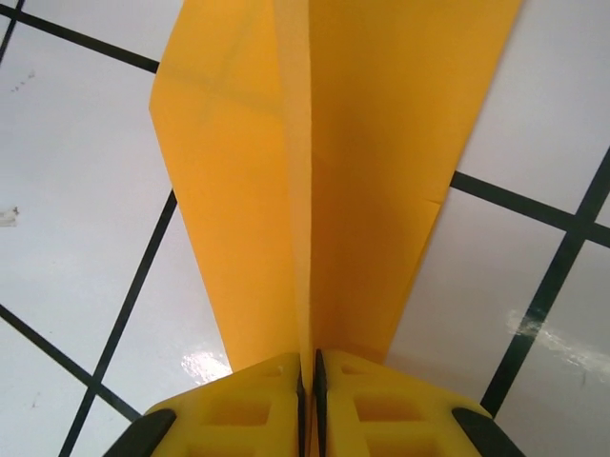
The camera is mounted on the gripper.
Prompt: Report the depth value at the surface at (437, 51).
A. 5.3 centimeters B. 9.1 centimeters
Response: B.

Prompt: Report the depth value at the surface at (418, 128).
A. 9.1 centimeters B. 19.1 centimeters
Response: A.

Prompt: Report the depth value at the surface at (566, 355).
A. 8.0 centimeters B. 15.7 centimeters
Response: A.

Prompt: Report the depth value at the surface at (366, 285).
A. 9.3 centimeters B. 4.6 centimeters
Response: A.

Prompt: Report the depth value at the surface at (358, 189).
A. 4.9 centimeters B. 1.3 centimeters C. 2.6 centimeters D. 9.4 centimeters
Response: D.

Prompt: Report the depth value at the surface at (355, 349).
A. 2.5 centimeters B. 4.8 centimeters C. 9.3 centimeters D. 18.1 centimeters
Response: C.

